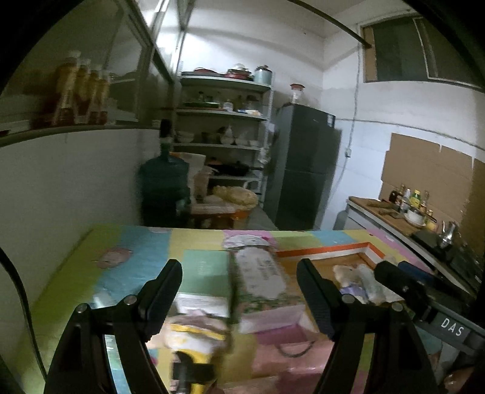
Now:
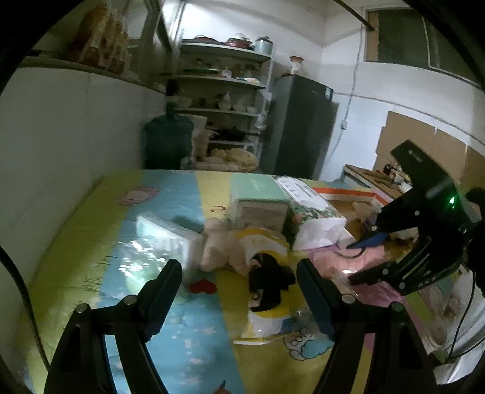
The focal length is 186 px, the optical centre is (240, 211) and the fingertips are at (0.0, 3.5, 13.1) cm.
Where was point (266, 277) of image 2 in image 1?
[181, 372]
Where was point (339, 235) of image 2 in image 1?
[298, 317]
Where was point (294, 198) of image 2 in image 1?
[245, 282]
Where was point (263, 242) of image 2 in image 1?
[186, 341]
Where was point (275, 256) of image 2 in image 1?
[193, 354]
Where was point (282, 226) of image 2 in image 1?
[229, 310]
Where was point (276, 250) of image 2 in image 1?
[197, 349]
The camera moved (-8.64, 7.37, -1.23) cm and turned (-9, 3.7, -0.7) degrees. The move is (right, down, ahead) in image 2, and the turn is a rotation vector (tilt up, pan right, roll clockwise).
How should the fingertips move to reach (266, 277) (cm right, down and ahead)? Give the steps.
Match in image 1: (181, 372)
Lens distortion: too large to triangulate
Estimated depth ≈ 14.6 cm
Right of the camera ≈ 2.1 cm
Down from the camera ≈ 5.5 cm
Offset = (right, down, depth) - fingertips = (2.1, 5.5, 14.6) - (0.0, 3.5, 13.1) = (2.1, 2.0, 1.5) cm
Between the fingers? no
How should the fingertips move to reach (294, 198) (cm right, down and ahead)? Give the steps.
Match in image 1: (245, 282)
Lens distortion: small
Without the rotation = (245, 282) rotated by (9, -3.7, 0.7) degrees = (232, 250)
Parallax in x = 232 - 294 = -62 px
Pixels from centre = 232 - 240 = -8 px
Depth = (focal length * move right - pixels from centre * move ahead) / parallax = (186 * (-8.64) - (-8) * (-1.23)) / (-62) = (-1607.04 - 9.84) / (-62) = -1616.88 / (-62) = 26.1 cm
Right of the camera ≈ 7.8 cm
Down from the camera ≈ -1.9 cm
Offset = (right, down, depth) - fingertips = (7.8, -1.9, 26.1) - (0.0, 3.5, 13.1) = (7.8, -5.4, 13.0) cm
Between the fingers? no
